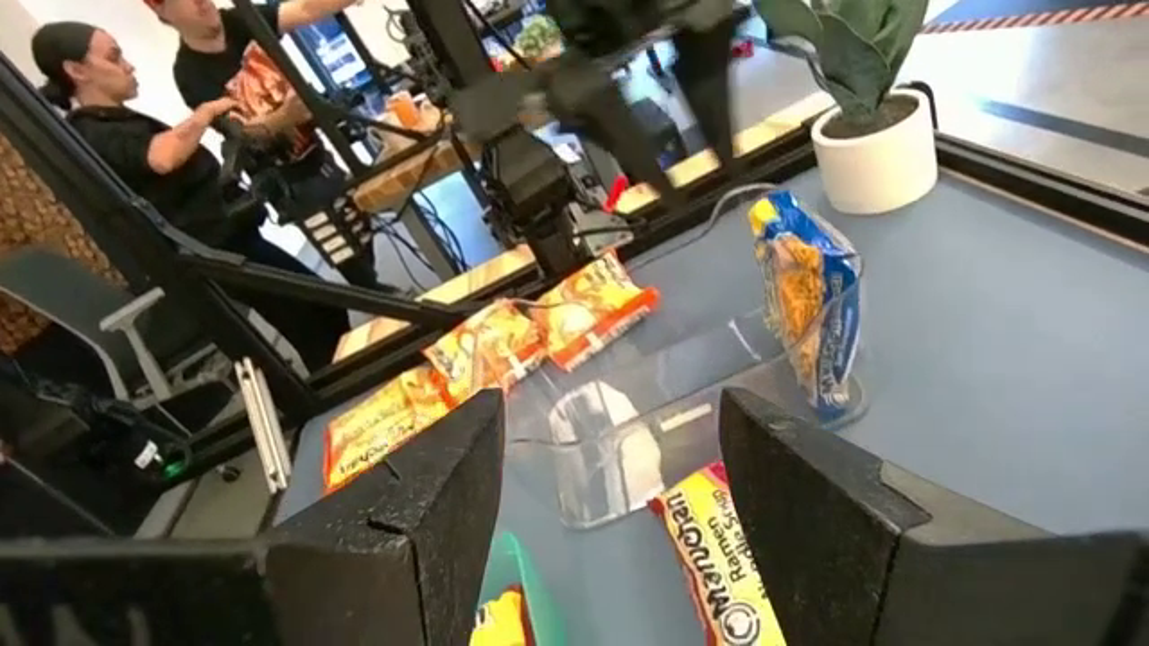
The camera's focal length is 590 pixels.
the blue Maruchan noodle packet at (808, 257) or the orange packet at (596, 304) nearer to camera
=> Looks like the blue Maruchan noodle packet.
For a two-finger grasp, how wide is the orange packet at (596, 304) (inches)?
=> About 3.8 in.
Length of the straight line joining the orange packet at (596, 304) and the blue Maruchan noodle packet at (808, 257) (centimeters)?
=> It comes to 24.3 cm.
